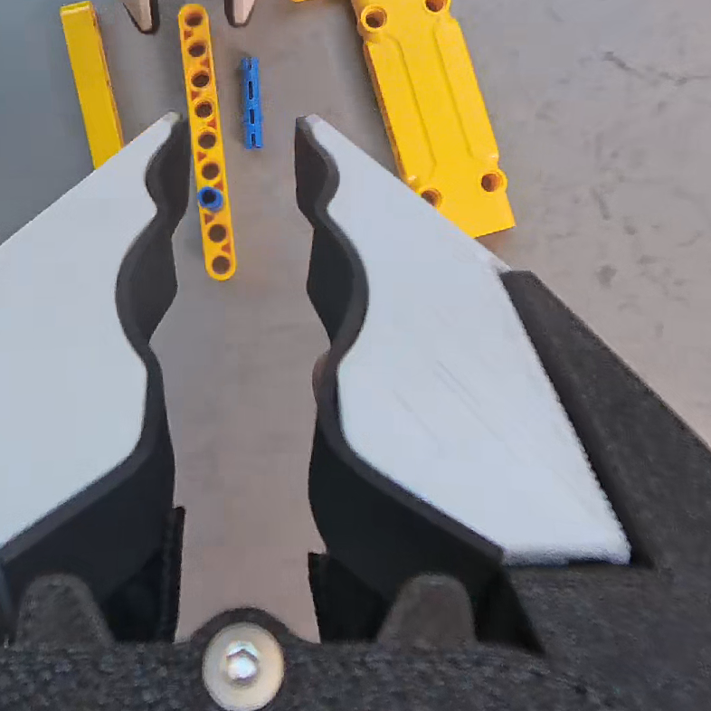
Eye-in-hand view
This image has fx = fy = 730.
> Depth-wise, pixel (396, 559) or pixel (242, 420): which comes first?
pixel (396, 559)
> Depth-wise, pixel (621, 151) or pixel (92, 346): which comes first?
pixel (92, 346)
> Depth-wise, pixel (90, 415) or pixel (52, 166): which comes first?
pixel (90, 415)
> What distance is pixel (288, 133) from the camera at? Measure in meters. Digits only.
0.184
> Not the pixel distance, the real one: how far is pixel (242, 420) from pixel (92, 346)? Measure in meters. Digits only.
0.113
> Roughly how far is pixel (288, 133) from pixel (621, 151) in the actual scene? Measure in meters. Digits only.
0.087
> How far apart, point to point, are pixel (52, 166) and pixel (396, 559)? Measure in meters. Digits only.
0.147
